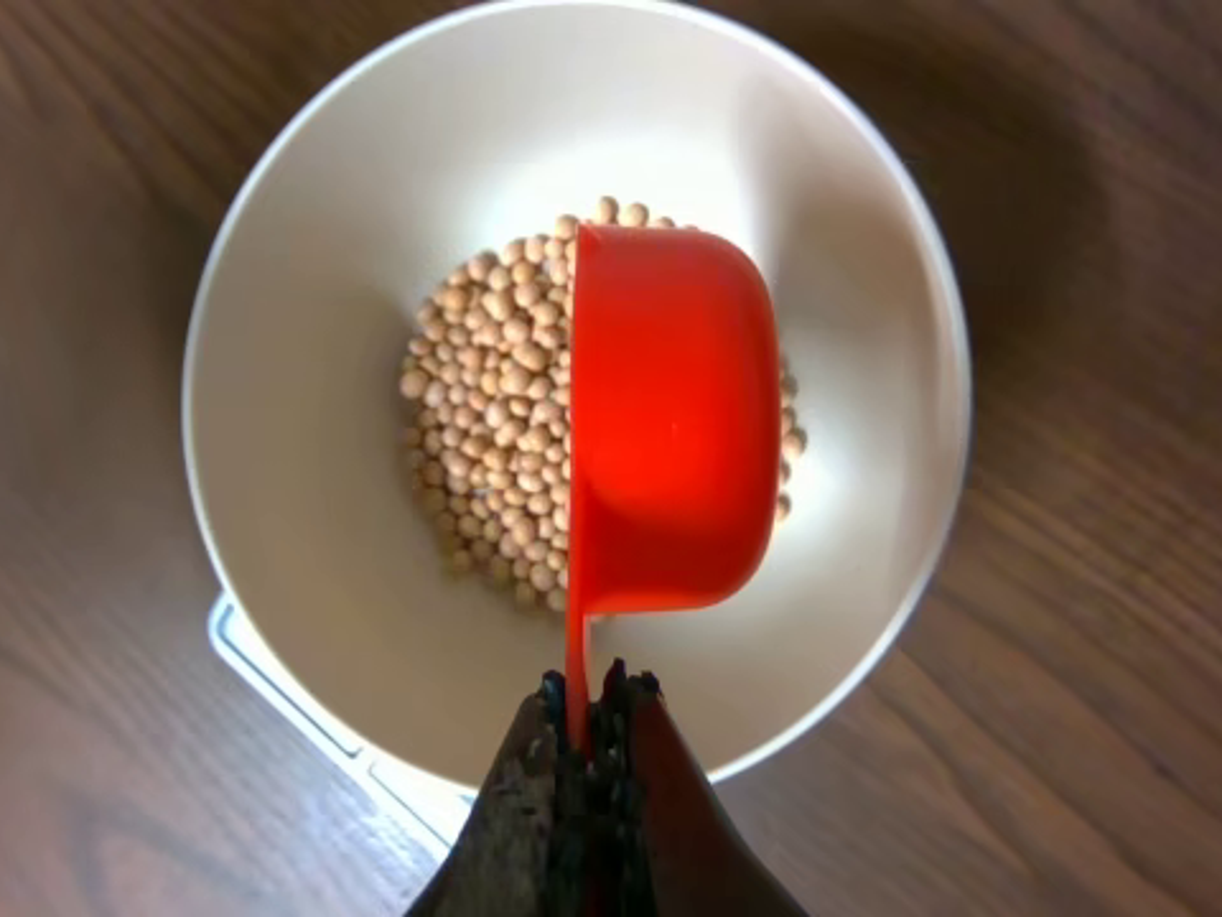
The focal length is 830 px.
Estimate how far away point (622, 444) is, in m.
0.09
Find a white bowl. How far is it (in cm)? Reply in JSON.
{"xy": [533, 105], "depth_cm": 19.3}
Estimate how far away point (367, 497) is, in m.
0.23
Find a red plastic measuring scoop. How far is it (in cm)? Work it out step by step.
Pixel: (673, 352)
Opposite edges: (571, 486), (775, 489)
Size in the image = √((775 - 571)² + (489 - 486)²) = 204 px
True size ≈ 2.4 cm
Depth = focal length · true size / size in the image = 830 · 2.4 / 204 = 9.8 cm
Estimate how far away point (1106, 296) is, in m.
0.23
